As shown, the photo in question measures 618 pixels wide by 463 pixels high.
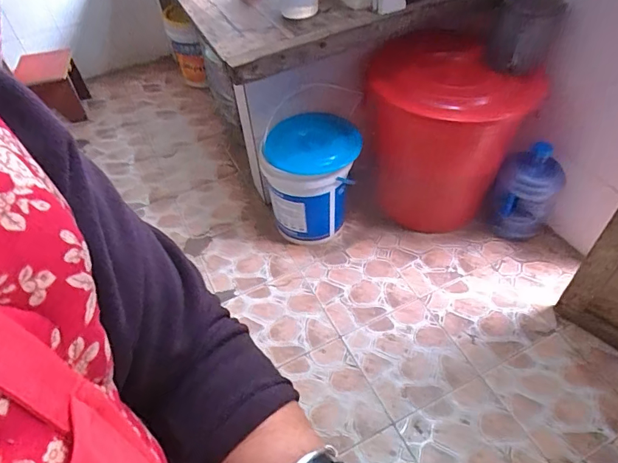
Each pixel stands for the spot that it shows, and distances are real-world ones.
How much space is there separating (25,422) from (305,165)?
1.272 metres

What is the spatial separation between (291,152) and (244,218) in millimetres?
377

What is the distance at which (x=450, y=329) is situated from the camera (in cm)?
136.9

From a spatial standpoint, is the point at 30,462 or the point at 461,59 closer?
the point at 30,462

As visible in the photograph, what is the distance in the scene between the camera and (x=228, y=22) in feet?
4.040

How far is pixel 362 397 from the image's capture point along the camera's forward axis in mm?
1277

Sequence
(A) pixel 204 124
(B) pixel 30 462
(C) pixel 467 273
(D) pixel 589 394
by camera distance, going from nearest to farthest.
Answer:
(B) pixel 30 462 → (D) pixel 589 394 → (C) pixel 467 273 → (A) pixel 204 124

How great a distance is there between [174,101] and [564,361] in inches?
79.00

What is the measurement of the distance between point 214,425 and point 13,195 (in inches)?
8.03

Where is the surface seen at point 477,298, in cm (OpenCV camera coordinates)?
(54.3, 21.5, 145.1)

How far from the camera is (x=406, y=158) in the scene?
153.7 cm

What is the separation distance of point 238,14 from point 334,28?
0.911 feet

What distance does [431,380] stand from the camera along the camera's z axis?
1281mm

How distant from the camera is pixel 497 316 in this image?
54.86 inches

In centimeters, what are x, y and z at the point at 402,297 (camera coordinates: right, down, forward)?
(30.8, 21.7, 147.9)

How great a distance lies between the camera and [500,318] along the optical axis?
1.387m

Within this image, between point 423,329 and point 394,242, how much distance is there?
1.215 ft

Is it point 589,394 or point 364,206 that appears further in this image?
point 364,206

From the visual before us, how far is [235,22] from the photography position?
1.230 meters

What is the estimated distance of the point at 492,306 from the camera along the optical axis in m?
1.425

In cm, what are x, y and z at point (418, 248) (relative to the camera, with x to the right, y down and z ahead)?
(39.1, 6.0, 159.9)

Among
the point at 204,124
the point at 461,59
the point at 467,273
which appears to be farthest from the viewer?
the point at 204,124
